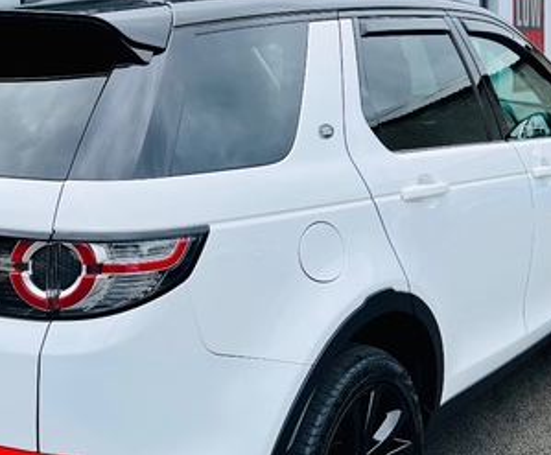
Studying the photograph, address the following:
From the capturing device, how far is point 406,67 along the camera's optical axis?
3034 millimetres

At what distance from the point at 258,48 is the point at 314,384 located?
0.87 metres

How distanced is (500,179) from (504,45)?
78 centimetres

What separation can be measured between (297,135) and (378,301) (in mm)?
501

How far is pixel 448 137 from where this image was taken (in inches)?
124

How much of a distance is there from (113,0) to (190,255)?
76cm

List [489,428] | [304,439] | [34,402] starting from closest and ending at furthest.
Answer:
[34,402], [304,439], [489,428]

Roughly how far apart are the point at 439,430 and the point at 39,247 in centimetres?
253

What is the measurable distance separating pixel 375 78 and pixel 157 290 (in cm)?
117

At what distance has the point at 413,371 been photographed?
299 centimetres

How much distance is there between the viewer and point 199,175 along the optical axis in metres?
2.11

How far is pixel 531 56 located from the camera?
411 centimetres

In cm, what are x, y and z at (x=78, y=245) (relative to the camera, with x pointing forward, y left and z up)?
(192, 41, -4)

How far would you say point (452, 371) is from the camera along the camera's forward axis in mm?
3116

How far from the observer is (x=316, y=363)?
231 cm

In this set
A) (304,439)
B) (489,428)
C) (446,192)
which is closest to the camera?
(304,439)

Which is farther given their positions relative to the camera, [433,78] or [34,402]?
[433,78]

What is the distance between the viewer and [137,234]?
195 centimetres

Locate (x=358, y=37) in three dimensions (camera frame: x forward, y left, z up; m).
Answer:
(2.84, -0.25, 0.57)

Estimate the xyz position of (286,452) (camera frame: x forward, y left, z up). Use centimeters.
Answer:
(226, -2, -53)

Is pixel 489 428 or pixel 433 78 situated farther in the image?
pixel 489 428

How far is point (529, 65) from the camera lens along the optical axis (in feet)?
13.4
